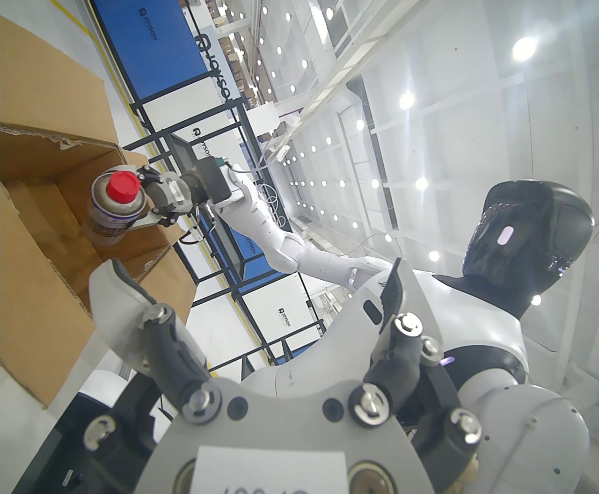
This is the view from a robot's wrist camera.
* **the red cap width, estimated:** 3.8 cm
* **lens-to-spray can distance:** 28.6 cm
* **distance between the red cap @ (123,185) and the spray can @ (117,203):** 2.5 cm
